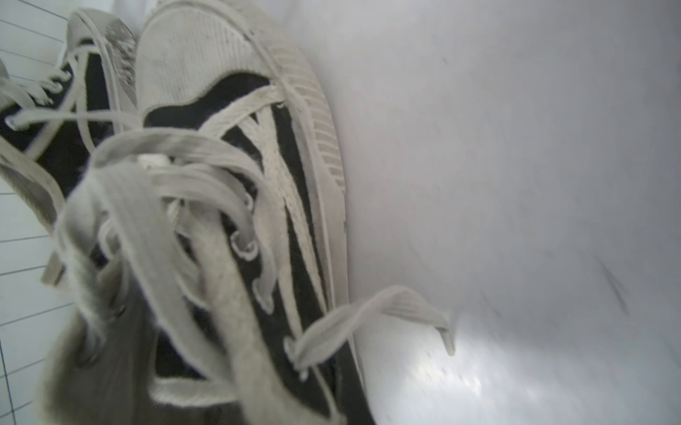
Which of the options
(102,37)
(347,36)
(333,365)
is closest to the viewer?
(333,365)

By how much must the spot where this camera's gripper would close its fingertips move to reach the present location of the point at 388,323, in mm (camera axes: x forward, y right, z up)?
(19, 27, 0)

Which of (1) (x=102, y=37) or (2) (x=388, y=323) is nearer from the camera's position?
(2) (x=388, y=323)

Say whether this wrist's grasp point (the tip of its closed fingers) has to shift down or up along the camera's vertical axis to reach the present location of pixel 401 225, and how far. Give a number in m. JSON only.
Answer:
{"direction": "up", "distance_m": 0.045}

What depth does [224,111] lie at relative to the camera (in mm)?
91

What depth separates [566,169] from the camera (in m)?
0.076

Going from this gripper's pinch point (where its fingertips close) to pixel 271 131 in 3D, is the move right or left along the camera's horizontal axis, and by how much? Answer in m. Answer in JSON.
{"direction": "left", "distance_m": 0.023}

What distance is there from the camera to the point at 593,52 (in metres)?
0.071

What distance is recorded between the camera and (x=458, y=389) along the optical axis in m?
0.100

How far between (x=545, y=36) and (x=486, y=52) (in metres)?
0.016

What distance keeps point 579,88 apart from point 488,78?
25mm

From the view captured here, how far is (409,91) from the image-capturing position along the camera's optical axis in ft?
0.323

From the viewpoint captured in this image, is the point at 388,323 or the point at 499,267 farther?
the point at 388,323

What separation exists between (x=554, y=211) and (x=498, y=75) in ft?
0.155

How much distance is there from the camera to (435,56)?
0.092 metres

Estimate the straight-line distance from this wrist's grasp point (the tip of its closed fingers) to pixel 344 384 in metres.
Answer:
0.027

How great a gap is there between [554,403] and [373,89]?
0.427 feet

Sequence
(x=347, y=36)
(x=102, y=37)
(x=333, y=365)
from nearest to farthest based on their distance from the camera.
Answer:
(x=333, y=365) → (x=347, y=36) → (x=102, y=37)

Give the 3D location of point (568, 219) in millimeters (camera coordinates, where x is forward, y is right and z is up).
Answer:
(77, 77, -2)

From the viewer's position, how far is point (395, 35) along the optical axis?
0.099 meters

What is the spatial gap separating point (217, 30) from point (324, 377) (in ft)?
0.426

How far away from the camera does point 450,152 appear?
0.305 ft

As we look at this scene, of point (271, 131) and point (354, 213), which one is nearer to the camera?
point (271, 131)

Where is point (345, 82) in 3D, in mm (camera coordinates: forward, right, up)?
(111, 7, 57)

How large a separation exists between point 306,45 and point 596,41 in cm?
10.7

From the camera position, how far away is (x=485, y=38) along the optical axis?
8.4 centimetres

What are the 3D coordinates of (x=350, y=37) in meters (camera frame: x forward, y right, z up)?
(0.108, 0.009, 0.074)
